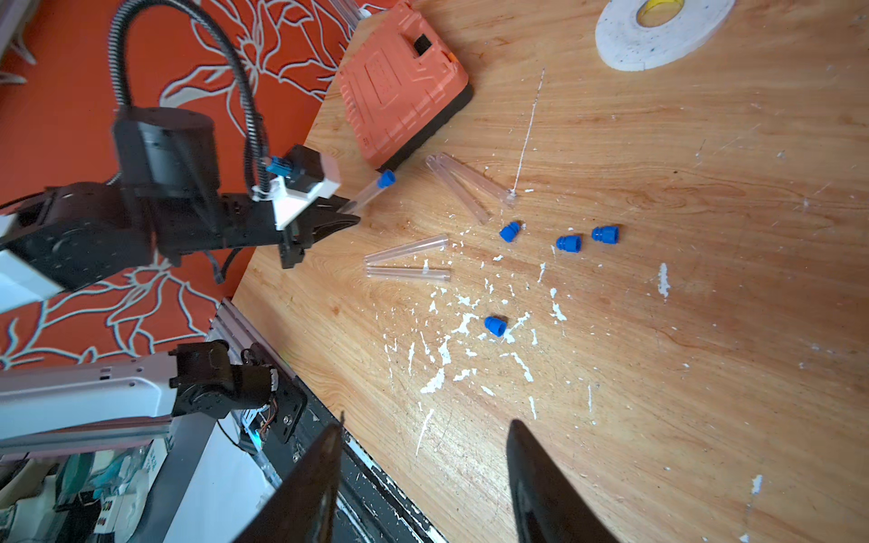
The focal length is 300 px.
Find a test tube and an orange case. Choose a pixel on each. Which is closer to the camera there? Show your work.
Test tube: pixel (478, 211), depth ≈ 39.1 cm
Orange case: pixel (405, 89), depth ≈ 46.8 cm
Depths: 39.1 < 46.8
Closer to the camera: test tube
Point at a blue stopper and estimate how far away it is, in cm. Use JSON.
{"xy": [496, 325], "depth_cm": 32.4}
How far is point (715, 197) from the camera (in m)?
0.263
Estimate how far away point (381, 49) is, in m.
0.540
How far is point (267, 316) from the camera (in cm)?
59.5
